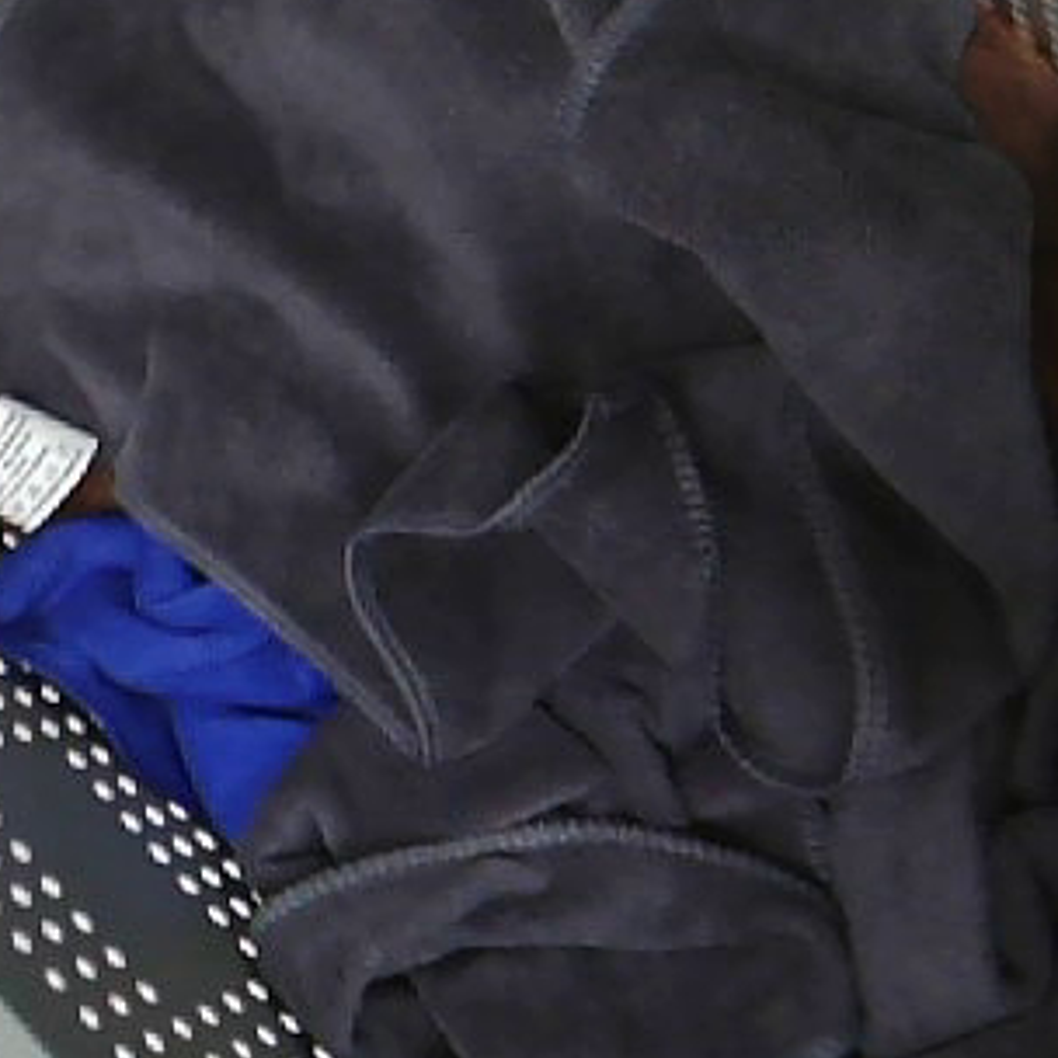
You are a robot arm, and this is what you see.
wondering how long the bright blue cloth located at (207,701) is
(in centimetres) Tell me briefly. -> Judging from the image, the bright blue cloth located at (207,701) is about 8.8 cm long.
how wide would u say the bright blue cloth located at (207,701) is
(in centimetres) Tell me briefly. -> The width of the bright blue cloth located at (207,701) is 4.3 cm.
